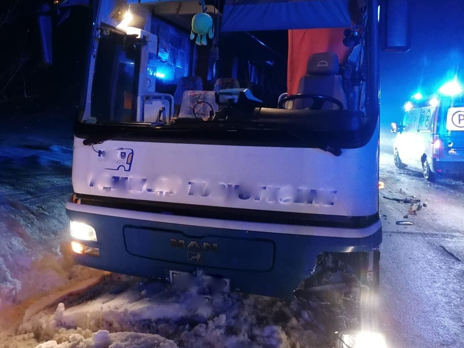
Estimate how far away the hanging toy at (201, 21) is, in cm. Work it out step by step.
Edges: (204, 1), (200, 45)
Actual size ≈ 38.9 cm
Size in the image = √((204 - 200)² + (45 - 1)²) = 44 px
Focal length ≈ 410 px
Distance = focal length × actual size / size in the image = 410 × 38.9 / 44 = 362.5 cm
